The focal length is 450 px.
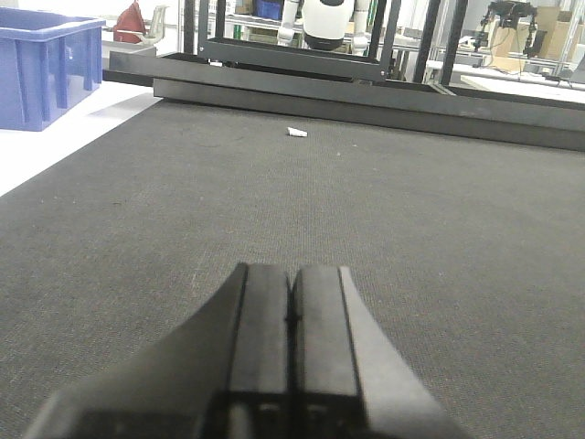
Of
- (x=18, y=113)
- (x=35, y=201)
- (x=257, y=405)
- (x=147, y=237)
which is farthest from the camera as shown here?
(x=18, y=113)

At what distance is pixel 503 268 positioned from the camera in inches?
17.12

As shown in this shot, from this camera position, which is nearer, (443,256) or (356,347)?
(356,347)

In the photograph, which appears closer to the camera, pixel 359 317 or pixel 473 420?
pixel 359 317

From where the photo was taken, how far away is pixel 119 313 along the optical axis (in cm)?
31.0

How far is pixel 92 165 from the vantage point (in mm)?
578

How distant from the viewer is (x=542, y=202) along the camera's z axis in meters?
0.621

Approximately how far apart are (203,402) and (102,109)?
0.886 metres

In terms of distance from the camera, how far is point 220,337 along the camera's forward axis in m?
0.081

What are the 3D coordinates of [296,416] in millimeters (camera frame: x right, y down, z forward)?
(2, 35, 70)

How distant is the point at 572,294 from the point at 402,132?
1.806ft

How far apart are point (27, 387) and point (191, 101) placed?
77.1cm

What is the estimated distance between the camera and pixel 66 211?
0.447 m

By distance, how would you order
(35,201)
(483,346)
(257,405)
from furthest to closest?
(35,201)
(483,346)
(257,405)

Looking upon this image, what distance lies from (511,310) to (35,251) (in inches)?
15.61

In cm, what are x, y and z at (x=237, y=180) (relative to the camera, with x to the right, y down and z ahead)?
(-6.0, -1.9, 57.5)

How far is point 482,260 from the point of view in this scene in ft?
1.464

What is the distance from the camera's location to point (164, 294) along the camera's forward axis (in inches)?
13.26

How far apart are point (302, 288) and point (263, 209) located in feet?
1.314

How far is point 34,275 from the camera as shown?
34.0 centimetres

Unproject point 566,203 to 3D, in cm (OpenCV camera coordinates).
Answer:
(39.7, 1.2, 63.2)

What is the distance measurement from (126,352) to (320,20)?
8.546ft

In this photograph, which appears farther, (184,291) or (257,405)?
(184,291)
